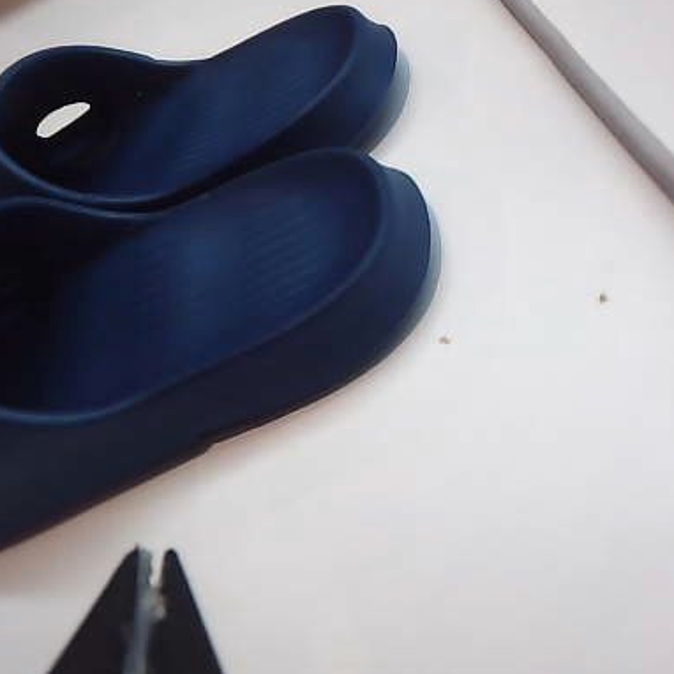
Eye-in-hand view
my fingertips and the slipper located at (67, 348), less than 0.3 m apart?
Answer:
yes
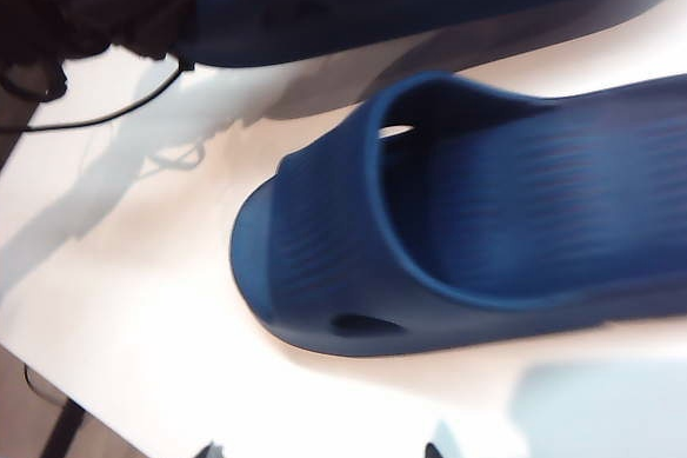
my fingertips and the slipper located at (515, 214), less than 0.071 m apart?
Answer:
no
